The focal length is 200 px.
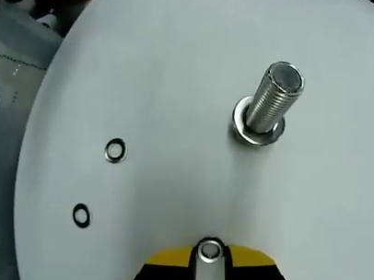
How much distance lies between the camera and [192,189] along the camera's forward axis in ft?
0.419

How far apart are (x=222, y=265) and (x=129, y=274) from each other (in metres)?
0.068

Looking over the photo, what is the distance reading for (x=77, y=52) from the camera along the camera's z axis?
0.184 metres

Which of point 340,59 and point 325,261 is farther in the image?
point 340,59

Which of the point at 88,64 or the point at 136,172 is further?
the point at 88,64

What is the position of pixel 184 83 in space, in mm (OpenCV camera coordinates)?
(-2, -46, 153)

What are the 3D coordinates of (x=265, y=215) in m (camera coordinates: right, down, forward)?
(0.053, 0.051, 0.118)

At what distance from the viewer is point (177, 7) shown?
0.189 meters

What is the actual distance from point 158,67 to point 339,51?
0.202 metres

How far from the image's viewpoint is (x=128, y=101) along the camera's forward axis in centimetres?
15.3

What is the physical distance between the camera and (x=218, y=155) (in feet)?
0.438

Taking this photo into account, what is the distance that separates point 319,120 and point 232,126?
0.077 m

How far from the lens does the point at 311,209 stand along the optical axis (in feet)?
0.377

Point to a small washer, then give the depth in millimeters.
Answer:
(211,251), 114 millimeters

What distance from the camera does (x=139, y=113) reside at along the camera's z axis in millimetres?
149

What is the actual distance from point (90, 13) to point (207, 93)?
222 mm

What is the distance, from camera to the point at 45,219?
0.426 feet
